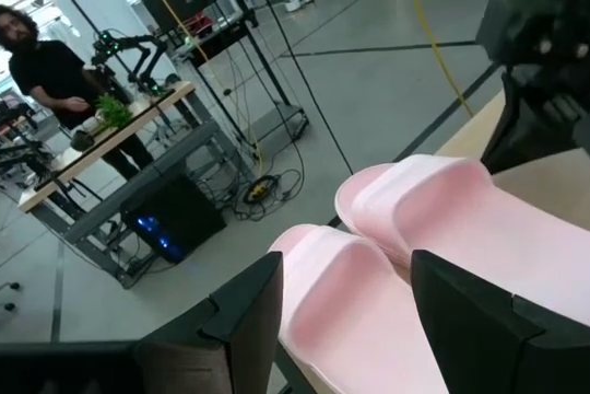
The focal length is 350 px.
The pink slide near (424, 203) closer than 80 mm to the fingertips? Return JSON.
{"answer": false}
